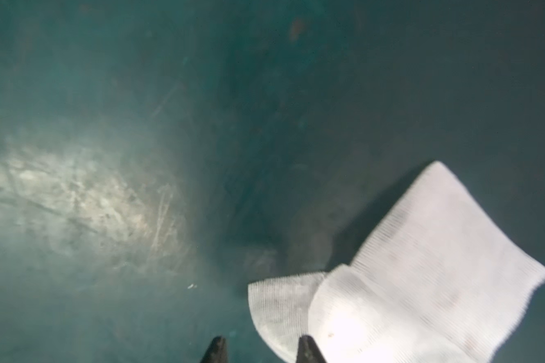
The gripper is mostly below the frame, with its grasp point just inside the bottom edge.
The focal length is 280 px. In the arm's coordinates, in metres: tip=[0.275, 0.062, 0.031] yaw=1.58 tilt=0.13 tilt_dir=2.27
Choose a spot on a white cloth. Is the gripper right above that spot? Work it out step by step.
White cloth: at (430, 298)
Going straight down, the gripper lands at: (263, 305)
Offset right in the image ≈ 0.070 m
Offset up in the image ≈ 0.003 m
Image right, in the arm's axes = (cos(yaw), sin(yaw)) = (cos(1.58), sin(1.58)) = (-0.009, 1.000)
Image up, in the arm's axes = (-sin(yaw), cos(yaw)) = (-1.000, -0.009)
Move = offset right × image right + offset up × image up = 0.070 × (-0.009, 1.000) + 0.003 × (-1.000, -0.009) = (-0.004, 0.070) m
Goal = tip + move = (0.275, 0.062) + (-0.004, 0.070) = (0.271, 0.132) m
Distance to move = √((-0.004)² + 0.070²) = 0.070 m
Lined up (within 0.02 m)? 0.070 ≥ 0.02, so no
